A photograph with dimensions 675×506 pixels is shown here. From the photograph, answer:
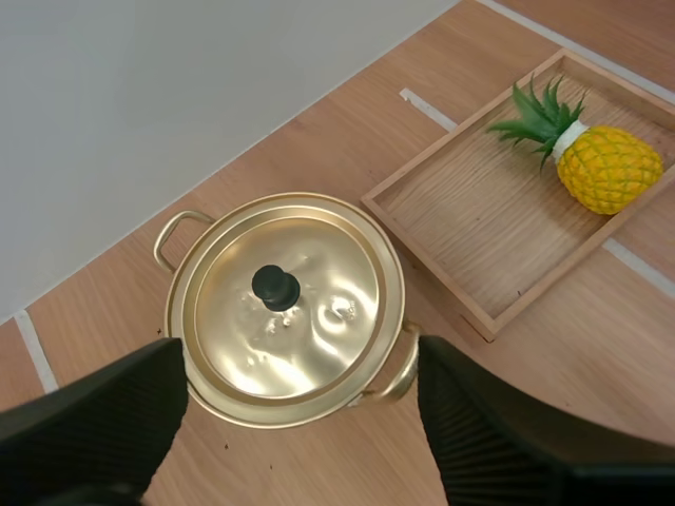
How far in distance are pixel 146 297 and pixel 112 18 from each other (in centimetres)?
23.3

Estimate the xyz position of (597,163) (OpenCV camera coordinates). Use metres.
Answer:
(0.189, -0.062, 0.303)

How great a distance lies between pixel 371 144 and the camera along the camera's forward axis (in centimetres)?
42.0

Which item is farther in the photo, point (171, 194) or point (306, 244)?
point (171, 194)

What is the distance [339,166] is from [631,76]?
303 mm

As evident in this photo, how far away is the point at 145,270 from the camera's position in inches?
15.74

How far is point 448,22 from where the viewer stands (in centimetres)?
47.8

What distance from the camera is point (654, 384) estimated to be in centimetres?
28.8

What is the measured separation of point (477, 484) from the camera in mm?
76

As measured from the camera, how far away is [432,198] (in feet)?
1.221

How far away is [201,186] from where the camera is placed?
0.434 meters

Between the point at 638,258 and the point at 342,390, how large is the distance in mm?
262

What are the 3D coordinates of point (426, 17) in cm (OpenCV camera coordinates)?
(9.8, -26.7, 47.5)

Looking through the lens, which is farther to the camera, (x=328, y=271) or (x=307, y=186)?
(x=307, y=186)

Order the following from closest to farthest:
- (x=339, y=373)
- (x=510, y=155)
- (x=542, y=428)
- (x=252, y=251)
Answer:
1. (x=542, y=428)
2. (x=339, y=373)
3. (x=252, y=251)
4. (x=510, y=155)

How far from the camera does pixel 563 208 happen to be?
348 millimetres

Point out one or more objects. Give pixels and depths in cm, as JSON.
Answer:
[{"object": "pot", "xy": [286, 306], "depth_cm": 27.5}, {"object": "black knob", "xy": [276, 286], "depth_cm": 25.9}]

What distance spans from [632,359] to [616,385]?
2.3 cm
